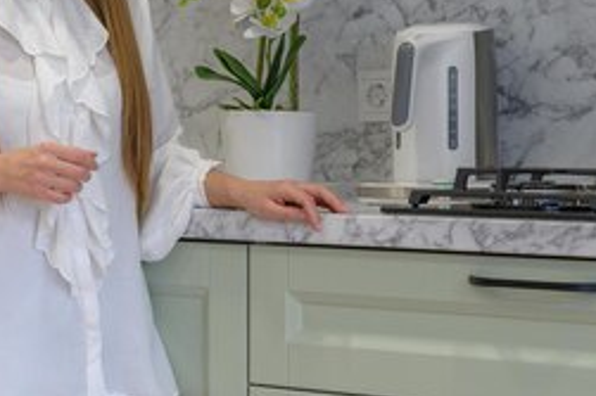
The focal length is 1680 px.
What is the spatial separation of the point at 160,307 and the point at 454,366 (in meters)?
0.43

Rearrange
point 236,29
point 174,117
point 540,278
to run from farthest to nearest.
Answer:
point 236,29
point 174,117
point 540,278

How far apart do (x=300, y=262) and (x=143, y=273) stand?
0.22 m

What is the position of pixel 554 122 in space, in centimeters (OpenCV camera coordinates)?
(38, -11, 251)

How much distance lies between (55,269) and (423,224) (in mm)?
442

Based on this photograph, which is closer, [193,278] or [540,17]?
[193,278]

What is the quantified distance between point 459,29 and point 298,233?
0.50 metres

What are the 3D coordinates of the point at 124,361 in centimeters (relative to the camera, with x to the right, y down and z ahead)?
(-21, 20, 206)

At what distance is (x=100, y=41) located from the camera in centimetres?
207

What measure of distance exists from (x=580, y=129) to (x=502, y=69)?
155 mm

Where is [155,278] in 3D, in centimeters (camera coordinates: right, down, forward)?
(-18, 10, 216)

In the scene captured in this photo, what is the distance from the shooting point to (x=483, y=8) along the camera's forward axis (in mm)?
2564

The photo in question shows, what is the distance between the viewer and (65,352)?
2.00 meters

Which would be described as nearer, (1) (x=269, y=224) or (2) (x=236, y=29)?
(1) (x=269, y=224)

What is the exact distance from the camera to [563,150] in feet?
8.19

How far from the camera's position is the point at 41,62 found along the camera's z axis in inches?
78.5

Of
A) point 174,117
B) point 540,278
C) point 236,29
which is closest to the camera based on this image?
point 540,278

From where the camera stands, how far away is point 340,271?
6.62ft

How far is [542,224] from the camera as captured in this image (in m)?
1.86

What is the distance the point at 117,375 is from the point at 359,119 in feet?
2.52

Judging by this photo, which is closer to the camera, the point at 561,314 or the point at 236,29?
the point at 561,314

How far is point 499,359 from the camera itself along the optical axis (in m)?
1.92

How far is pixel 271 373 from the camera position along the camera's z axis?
2.07 metres
